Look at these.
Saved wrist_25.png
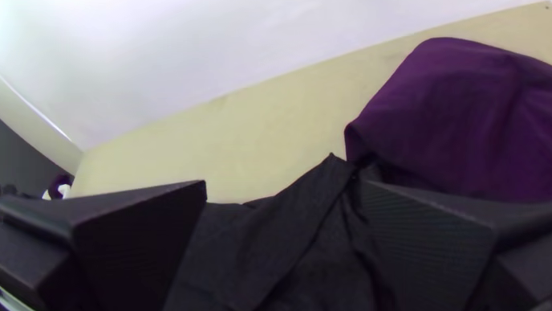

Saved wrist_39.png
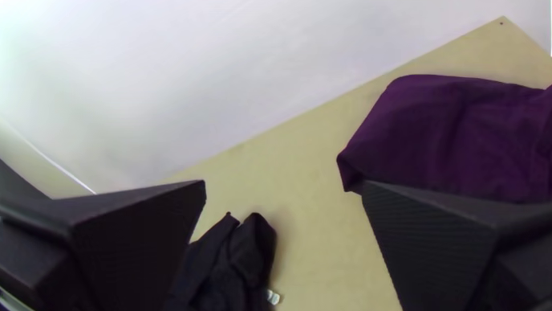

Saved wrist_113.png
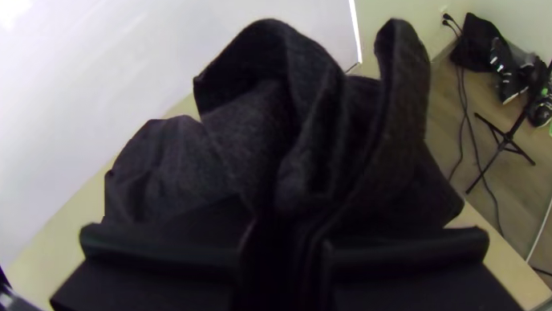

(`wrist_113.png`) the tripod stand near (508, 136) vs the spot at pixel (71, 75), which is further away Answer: the tripod stand near (508, 136)
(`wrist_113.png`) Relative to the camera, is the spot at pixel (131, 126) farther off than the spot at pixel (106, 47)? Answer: yes
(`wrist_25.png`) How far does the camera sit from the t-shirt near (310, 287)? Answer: about 9.4 in
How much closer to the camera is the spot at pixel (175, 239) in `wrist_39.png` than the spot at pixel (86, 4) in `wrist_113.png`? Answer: 10.1 in
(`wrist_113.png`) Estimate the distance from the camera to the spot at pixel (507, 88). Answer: about 40.5 in
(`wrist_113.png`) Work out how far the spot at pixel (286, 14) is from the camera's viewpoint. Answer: about 22.8 in
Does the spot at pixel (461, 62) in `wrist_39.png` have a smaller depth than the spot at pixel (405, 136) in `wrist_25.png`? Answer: no
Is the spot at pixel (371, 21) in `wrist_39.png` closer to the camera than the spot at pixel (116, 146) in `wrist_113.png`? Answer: yes
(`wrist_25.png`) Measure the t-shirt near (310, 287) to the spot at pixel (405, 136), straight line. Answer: about 6.3 in
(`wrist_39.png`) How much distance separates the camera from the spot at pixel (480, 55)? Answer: about 13.2 in
